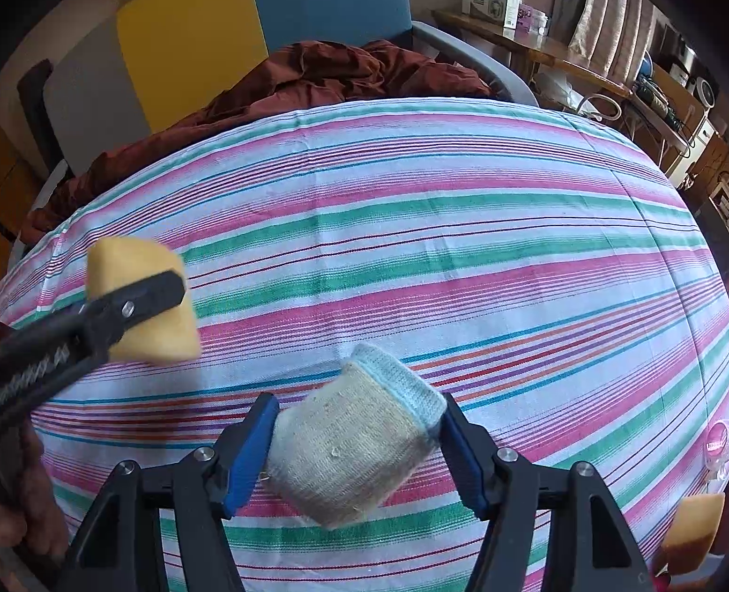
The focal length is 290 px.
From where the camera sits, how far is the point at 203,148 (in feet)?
0.790

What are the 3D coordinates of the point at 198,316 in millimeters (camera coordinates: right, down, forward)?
(-104, 11, 159)

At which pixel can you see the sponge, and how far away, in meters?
[161, 334], 0.110 meters

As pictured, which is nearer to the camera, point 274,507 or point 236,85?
point 274,507

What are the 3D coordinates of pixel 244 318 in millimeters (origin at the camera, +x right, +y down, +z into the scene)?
(-70, 12, 158)

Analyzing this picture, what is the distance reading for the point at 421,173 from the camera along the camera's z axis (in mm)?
202

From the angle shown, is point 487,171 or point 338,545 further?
point 487,171

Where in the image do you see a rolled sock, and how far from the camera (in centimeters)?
(352,438), 9.3 centimeters

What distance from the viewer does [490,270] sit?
0.165 meters

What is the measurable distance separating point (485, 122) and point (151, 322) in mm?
322

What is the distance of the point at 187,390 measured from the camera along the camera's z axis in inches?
5.46

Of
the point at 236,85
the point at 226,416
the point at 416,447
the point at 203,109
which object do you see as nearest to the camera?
the point at 416,447

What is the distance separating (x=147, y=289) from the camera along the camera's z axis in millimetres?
100

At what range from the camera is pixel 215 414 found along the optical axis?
0.133 m

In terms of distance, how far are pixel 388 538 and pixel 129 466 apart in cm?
11.8

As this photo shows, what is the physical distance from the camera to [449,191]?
19.4cm

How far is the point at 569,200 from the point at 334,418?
246mm

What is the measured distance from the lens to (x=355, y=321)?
0.506 ft

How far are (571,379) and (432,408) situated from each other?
0.102 metres
